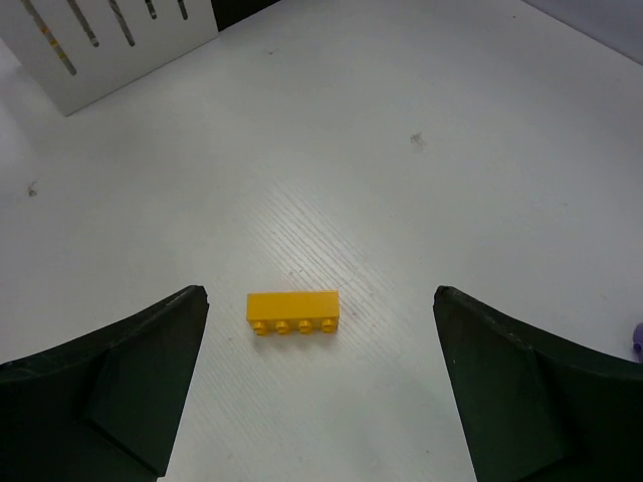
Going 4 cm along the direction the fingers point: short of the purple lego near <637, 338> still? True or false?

True.

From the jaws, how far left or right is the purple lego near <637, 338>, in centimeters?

Right: 22.9 cm.

